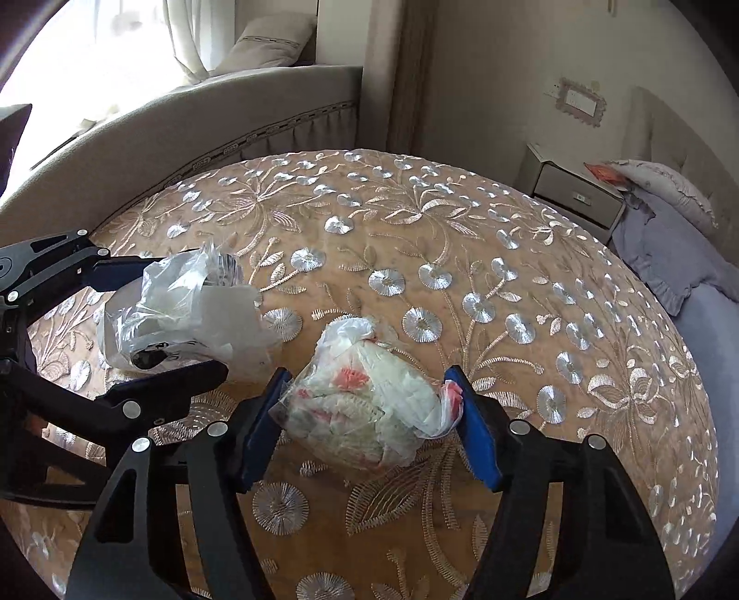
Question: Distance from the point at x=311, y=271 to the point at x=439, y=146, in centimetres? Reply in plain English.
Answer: The point at x=311, y=271 lies at a distance from the point at x=439, y=146 of about 142.6 cm.

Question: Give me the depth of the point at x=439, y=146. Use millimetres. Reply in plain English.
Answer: The camera sees the point at x=439, y=146 at a depth of 1291 mm.

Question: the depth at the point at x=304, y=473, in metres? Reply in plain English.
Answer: The z-distance from the camera to the point at x=304, y=473 is 0.105 m.

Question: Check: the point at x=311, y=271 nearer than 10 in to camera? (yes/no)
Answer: yes

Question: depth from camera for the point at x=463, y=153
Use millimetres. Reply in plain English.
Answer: The distance between the lens and the point at x=463, y=153 is 1272 mm.

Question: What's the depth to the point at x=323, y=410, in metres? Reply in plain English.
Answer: From the lens, the point at x=323, y=410 is about 0.089 m away.

